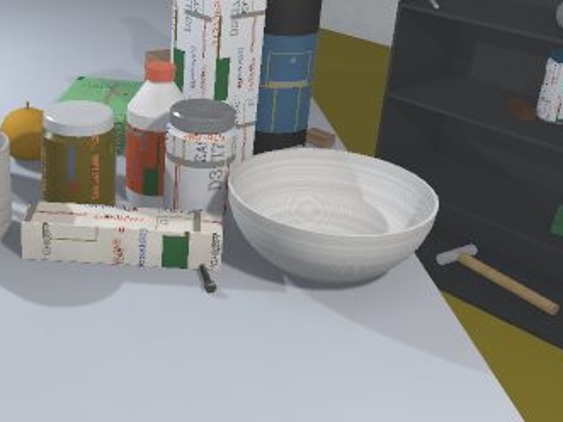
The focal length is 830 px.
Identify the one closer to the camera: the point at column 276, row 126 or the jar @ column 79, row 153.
jar @ column 79, row 153
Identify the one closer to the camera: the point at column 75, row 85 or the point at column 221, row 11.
point at column 221, row 11
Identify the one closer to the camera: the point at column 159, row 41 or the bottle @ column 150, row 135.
bottle @ column 150, row 135
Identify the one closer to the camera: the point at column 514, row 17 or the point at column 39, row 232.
point at column 39, row 232
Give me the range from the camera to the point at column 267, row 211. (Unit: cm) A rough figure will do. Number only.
82
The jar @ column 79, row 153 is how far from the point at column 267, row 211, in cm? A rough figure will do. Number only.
19
